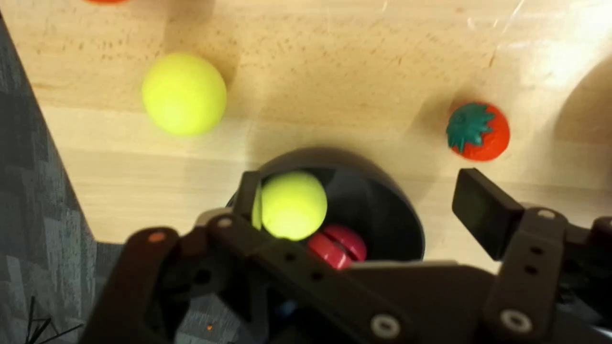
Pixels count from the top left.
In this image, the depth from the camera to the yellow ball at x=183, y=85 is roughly 23.3 cm.
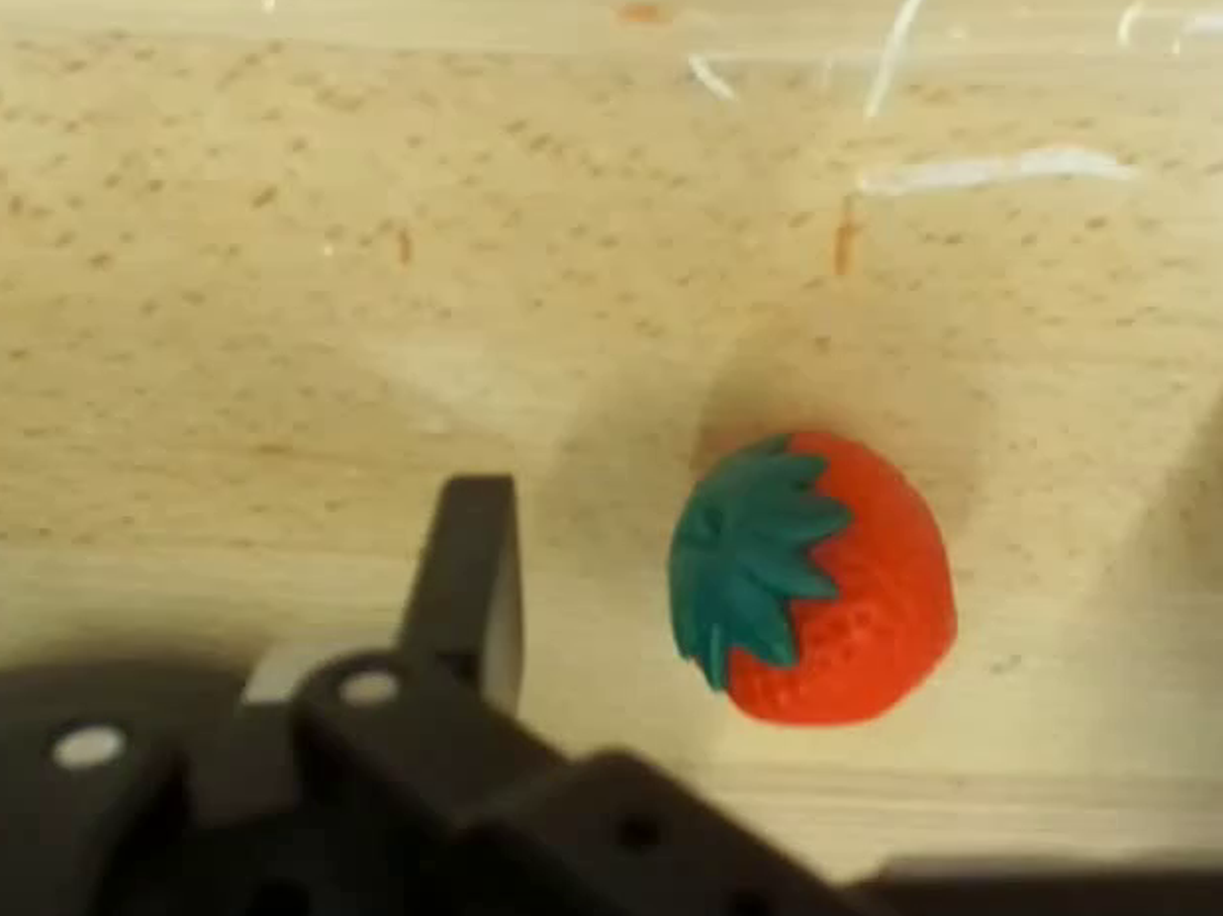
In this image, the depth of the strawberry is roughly 20.3 cm.
